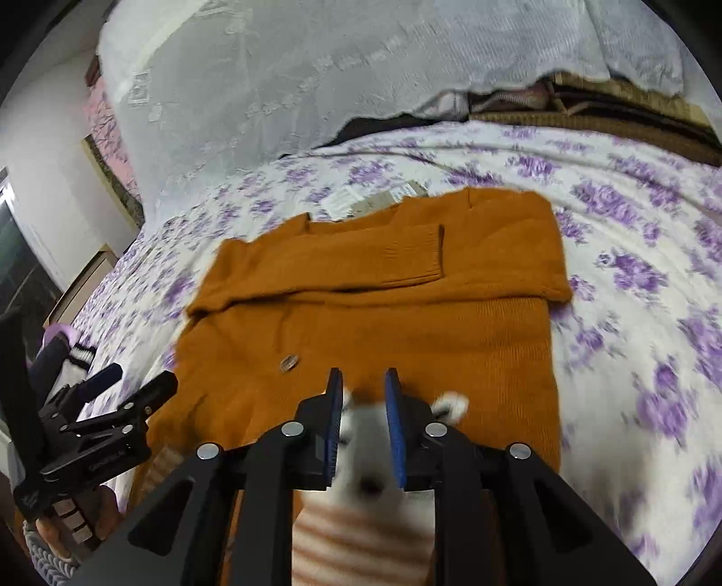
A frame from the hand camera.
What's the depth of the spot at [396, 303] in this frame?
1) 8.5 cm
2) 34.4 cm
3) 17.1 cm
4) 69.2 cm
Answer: 3) 17.1 cm
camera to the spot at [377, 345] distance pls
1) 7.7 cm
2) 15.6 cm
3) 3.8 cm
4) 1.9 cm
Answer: 2) 15.6 cm
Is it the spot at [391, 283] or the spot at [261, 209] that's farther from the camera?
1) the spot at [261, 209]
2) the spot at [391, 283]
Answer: 1) the spot at [261, 209]
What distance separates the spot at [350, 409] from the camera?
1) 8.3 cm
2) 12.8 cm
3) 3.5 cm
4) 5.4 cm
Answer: 2) 12.8 cm
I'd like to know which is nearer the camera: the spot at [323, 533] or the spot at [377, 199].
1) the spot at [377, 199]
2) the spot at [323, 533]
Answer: 2) the spot at [323, 533]
